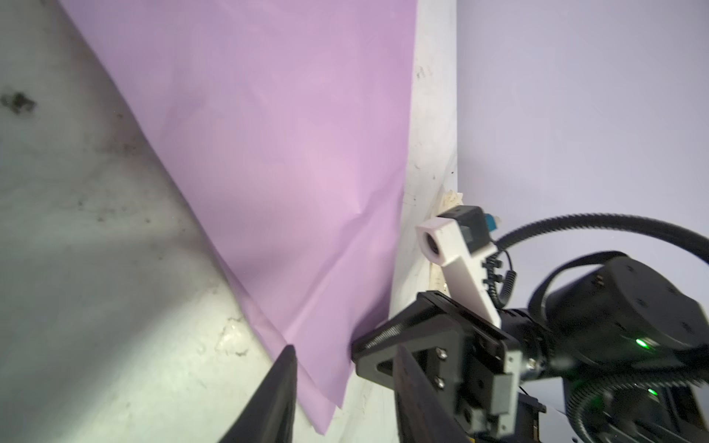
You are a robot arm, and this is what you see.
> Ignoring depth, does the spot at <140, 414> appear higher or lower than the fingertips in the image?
Lower
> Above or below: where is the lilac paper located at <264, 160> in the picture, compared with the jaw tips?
Above
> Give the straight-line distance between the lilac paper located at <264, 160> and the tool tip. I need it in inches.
Around 3.4 inches
